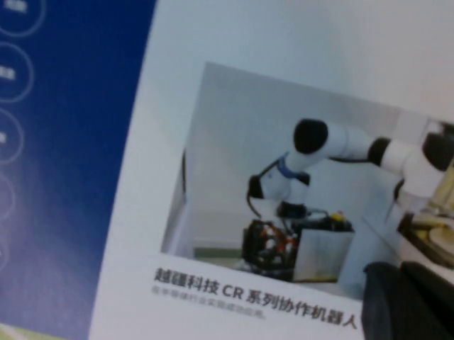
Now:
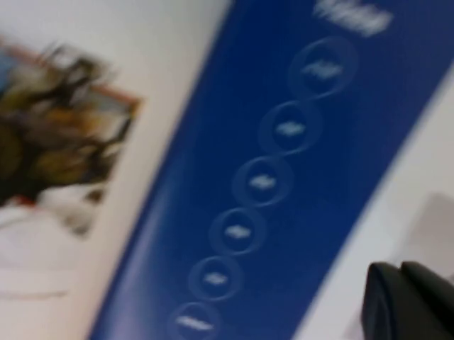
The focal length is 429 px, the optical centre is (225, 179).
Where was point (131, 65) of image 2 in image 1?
out of view
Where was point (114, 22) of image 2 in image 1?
out of view
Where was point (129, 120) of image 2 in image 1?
out of view
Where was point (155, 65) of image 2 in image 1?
out of view
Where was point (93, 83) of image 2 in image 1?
out of view
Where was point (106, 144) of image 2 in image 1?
out of view
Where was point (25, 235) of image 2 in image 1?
out of view
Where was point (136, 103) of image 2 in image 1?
out of view
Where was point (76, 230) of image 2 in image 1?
out of view
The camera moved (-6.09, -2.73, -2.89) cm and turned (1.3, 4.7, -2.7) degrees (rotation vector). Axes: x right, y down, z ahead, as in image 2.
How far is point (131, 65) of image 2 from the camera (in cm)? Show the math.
In image 1: out of view, so can't triangulate
Depth ≈ 15.8 cm
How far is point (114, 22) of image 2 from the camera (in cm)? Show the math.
In image 1: out of view, so can't triangulate
Depth ≈ 15.5 cm
